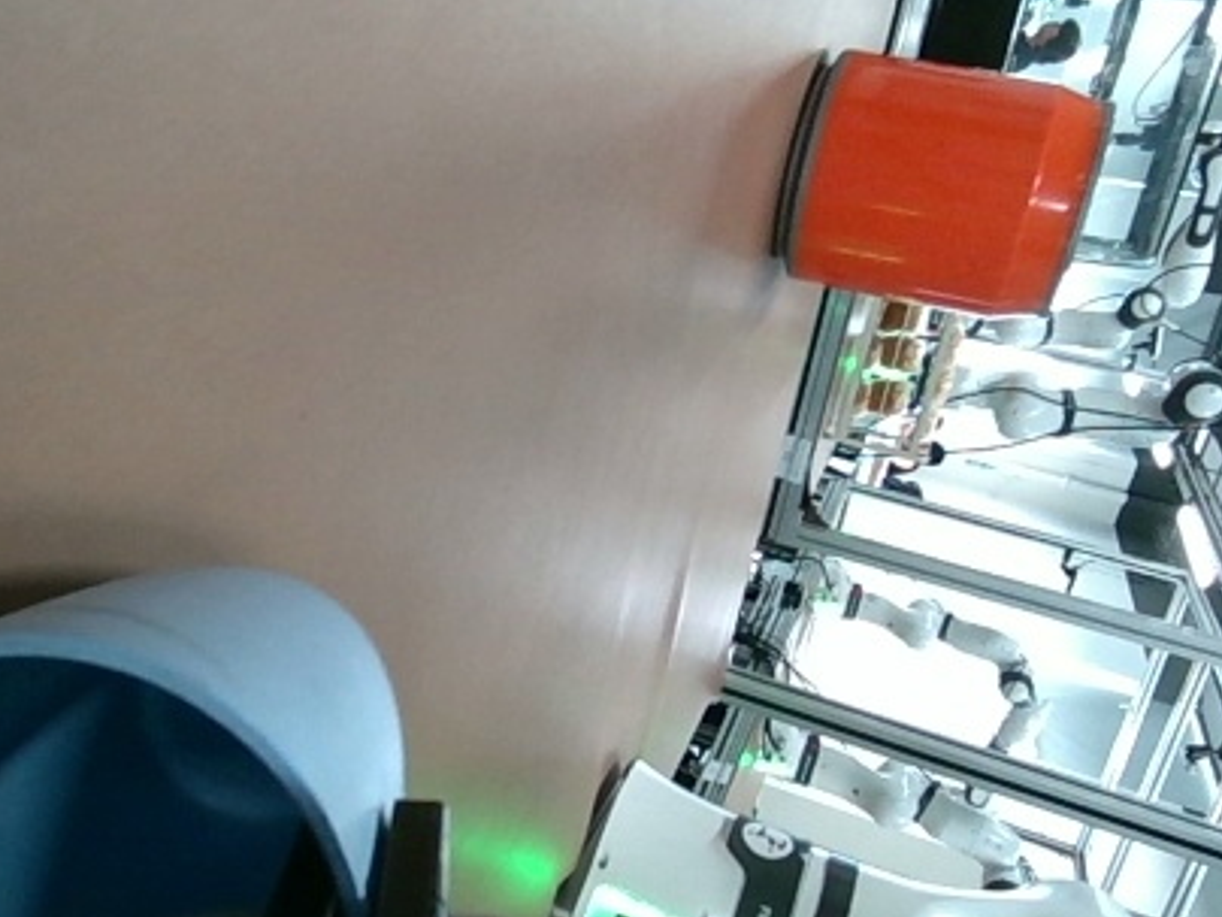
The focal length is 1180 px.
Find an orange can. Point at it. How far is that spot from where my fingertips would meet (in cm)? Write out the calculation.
Where the fingertips would meet: at (371, 910), depth ≈ 16.4 cm
Orange can: at (936, 180), depth ≈ 85.3 cm
Ahead = object depth - fingertip depth = 85.3 - 16.4 = 68.9 cm
Right of the fingertips ≈ 36.9 cm
Down from the fingertips ≈ -27.2 cm
Total distance = sqrt(ahead^2 + right^2 + down^2) = sqrt(68.9^2 + 36.9^2 + (-27.2)^2) = 82.8 cm
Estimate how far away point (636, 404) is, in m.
0.617
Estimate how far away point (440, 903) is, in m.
0.132
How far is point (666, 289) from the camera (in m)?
0.614
